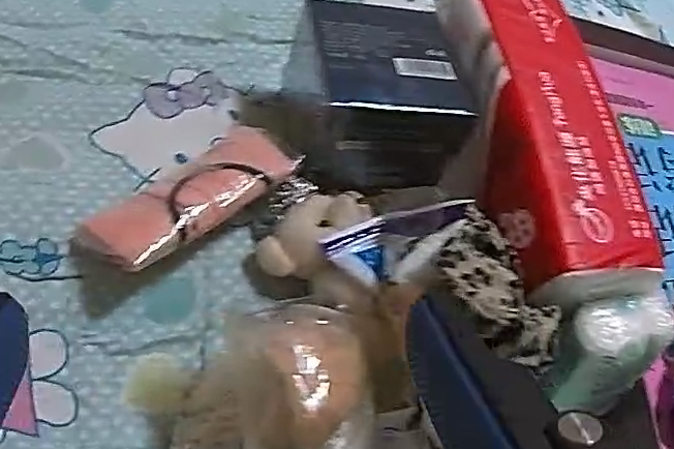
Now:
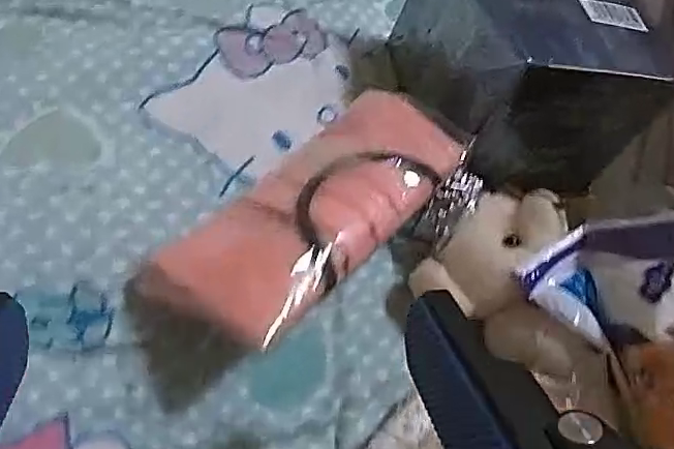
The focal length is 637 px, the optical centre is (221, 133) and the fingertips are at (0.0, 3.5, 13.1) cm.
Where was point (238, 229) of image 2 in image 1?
[136, 207]
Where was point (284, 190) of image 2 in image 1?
[166, 185]
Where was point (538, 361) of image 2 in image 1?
[333, 301]
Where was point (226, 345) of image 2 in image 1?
[129, 279]
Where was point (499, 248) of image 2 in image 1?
[315, 229]
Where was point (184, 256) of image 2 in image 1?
[104, 223]
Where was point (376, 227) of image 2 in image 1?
[218, 208]
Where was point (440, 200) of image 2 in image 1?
[277, 196]
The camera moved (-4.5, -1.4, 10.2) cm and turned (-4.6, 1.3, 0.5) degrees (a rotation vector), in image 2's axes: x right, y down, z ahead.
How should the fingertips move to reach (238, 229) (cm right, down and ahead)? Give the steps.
In image 1: (136, 207)
Lens distortion: small
With the camera's turn undone = (136, 207) rotated by (4.6, -1.3, -0.5) degrees = (122, 156)
Shift in x = 122 - 238 = -116 px
Pixels from centre = 122 - 221 = -99 px
Depth = (focal length * move right - pixels from centre * move ahead) / shift = (637 * (-4.5) - (-99) * 10.2) / (-116) = (-2866.5 - (-1009.8)) / (-116) = -1856.7 / (-116) = 16.0 cm
Right of the camera = (x - centre x) * depth / focal length = (238 - 221) * 16.0 / 637 = 0.4 cm
Down from the camera = (y - centre y) * depth / focal length = (229 - 133) * 16.0 / 637 = 2.4 cm
From the fingertips = (right, down, depth) - fingertips = (0.4, 2.4, 16.0) - (0.0, 3.5, 13.1) = (0.4, -1.1, 2.9) cm
Would the fingertips close on that exact spot? no
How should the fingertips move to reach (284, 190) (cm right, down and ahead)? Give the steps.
In image 1: (166, 185)
Lens distortion: small
With the camera's turn undone = (166, 185) rotated by (4.6, -1.3, -0.5) degrees = (152, 134)
Shift in x = 152 - 284 = -132 px
Pixels from centre = 152 - 221 = -69 px
Depth = (focal length * move right - pixels from centre * move ahead) / shift = (637 * (-4.5) - (-69) * 10.2) / (-132) = (-2866.5 - (-703.8)) / (-132) = -2162.7 / (-132) = 16.4 cm
Right of the camera = (x - centre x) * depth / focal length = (284 - 221) * 16.4 / 637 = 1.6 cm
Down from the camera = (y - centre y) * depth / focal length = (190 - 133) * 16.4 / 637 = 1.5 cm
From the fingertips = (right, down, depth) - fingertips = (1.6, 1.5, 16.4) - (0.0, 3.5, 13.1) = (1.6, -2.0, 3.3) cm
Would the fingertips close on that exact spot? no
